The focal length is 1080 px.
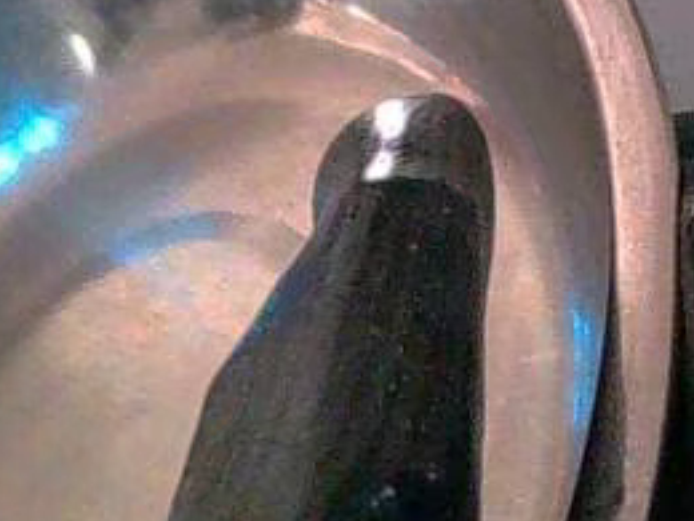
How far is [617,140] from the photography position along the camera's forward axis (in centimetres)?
8.6

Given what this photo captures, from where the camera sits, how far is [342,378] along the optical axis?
0.214ft

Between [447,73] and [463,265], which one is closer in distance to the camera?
[463,265]

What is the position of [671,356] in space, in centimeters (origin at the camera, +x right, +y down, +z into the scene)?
(2.2, 0.6, 7.2)

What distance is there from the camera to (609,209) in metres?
0.084

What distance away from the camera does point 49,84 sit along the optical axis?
0.597ft

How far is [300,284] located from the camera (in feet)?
0.243

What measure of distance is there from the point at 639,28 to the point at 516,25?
0.078 feet

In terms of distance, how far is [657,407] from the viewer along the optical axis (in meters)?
0.071

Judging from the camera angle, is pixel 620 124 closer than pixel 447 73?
Yes

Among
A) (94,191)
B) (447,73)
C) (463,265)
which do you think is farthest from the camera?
(94,191)

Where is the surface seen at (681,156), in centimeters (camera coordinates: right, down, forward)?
(2.8, -0.9, 8.7)

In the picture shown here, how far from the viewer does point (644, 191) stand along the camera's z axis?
82 millimetres

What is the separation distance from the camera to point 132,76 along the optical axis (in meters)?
0.179

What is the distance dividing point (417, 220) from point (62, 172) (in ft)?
0.394

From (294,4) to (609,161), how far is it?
86mm

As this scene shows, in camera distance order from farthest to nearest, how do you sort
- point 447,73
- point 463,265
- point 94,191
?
point 94,191 → point 447,73 → point 463,265

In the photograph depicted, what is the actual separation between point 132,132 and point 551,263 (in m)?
0.086

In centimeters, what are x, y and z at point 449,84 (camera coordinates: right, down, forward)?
(1.4, -2.4, 14.3)

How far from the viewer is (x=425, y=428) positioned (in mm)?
64
